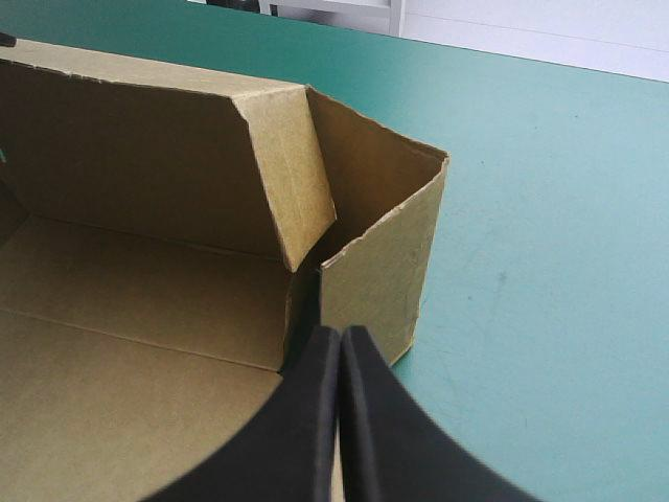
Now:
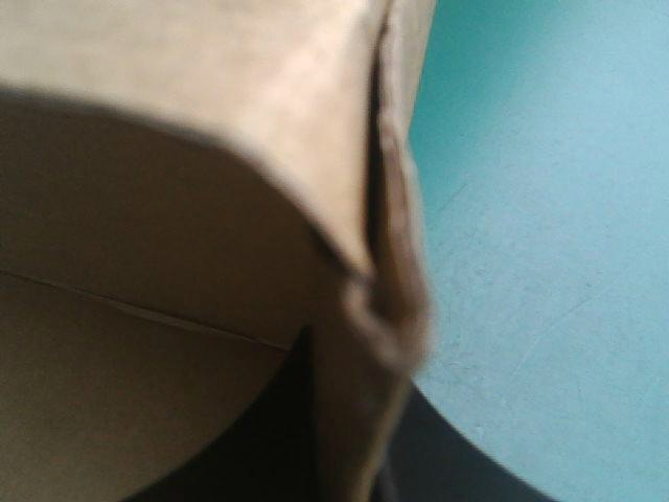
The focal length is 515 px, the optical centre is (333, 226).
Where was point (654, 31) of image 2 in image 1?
[417, 73]
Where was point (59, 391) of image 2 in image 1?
[137, 299]
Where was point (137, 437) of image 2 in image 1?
[182, 309]
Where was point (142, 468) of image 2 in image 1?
[188, 321]
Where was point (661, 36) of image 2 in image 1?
[420, 75]
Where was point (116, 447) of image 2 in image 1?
[173, 315]
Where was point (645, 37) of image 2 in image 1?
[412, 77]
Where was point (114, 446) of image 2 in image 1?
[172, 314]
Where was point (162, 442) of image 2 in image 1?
[194, 309]
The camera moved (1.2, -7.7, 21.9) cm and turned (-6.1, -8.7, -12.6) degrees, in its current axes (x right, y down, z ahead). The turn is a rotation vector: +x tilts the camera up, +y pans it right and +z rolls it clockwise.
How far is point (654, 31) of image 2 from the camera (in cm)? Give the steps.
In image 1: (417, 73)
Lens distortion: small
Corrected for the turn = (417, 73) rotated by (6.1, 8.7, 12.6) degrees = (545, 37)
Parallax in x = 545 - 654 = -109 px
Pixels from centre = 545 - 333 = 212 px
Depth = (focal length * move right - pixels from centre * move ahead) / parallax = (515 * 1.2 - 212 * 21.9) / (-109) = (618 - 4642.8) / (-109) = -4024.8 / (-109) = 36.9 cm
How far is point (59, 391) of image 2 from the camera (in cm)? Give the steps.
In image 1: (137, 299)
Lens distortion: small
Corrected for the turn = (137, 299) rotated by (6.1, 8.7, 12.6) degrees = (218, 208)
Parallax in y = 208 - 391 = -183 px
Pixels from centre = 208 - 226 = -18 px
Depth = (focal length * move down - pixels from centre * move ahead) / parallax = (515 * (-7.7) - (-18) * 21.9) / (-183) = (-3965.5 - (-394.2)) / (-183) = -3571.3 / (-183) = 19.5 cm
